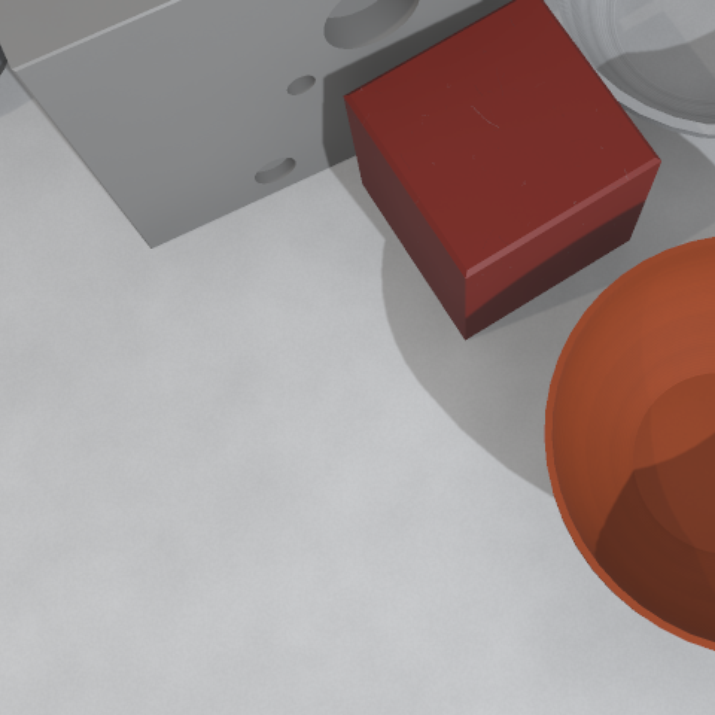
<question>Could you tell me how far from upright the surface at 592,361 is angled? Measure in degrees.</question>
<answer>32°.</answer>
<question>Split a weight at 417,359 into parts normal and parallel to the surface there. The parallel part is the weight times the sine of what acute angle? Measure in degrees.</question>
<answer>0°.</answer>
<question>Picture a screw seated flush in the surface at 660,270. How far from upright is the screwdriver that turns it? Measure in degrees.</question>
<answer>78°.</answer>
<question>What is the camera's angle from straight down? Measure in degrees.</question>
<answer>16°.</answer>
